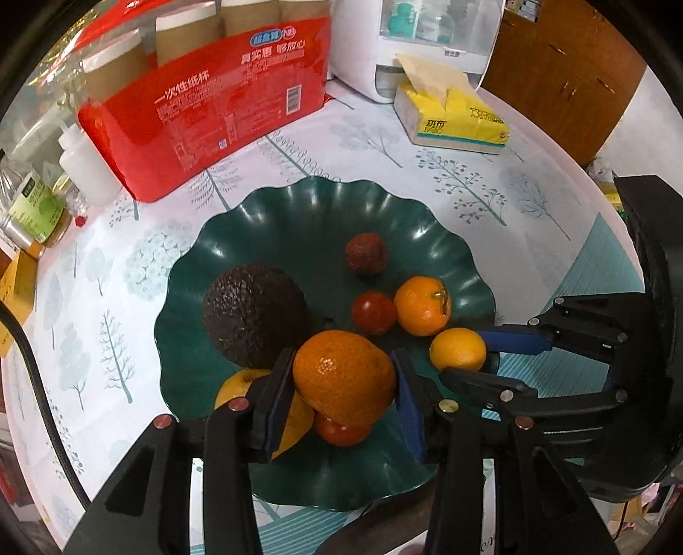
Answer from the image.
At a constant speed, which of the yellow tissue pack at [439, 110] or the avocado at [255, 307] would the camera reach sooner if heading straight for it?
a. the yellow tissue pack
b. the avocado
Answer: b
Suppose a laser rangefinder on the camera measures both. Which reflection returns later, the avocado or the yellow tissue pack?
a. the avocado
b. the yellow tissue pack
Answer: b
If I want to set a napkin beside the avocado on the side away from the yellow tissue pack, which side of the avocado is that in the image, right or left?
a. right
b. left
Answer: b
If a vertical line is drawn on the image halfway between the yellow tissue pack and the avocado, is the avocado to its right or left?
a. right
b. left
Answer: b
